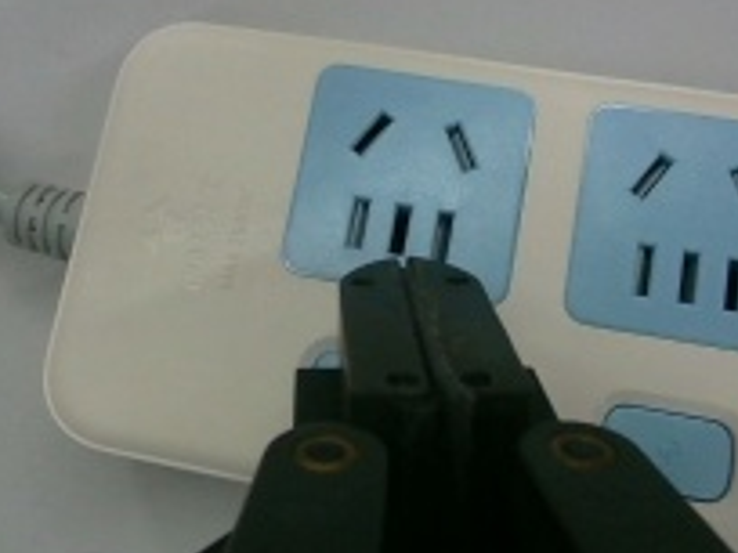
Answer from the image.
Out of the strip at [171, 233] and the point at [12, 251], which is closer in?

the strip at [171, 233]

From the camera's point of view, which is nearer: the point at [580, 348] or the point at [450, 19]?

the point at [580, 348]

Would you say the point at [627, 153] sits under 0.2 metres away from the camera? Reply YES or NO.

YES

How far does the point at [428, 272] lie from the point of view of this shot, in m? A rough figure will do.

about 0.11 metres

Tell me the distance from the viewpoint to the point at [81, 204]. Answer in m. A rough figure will do.

about 0.13 metres

What's the depth to the point at [168, 395], in m? A rough figure will do.

about 0.11 metres

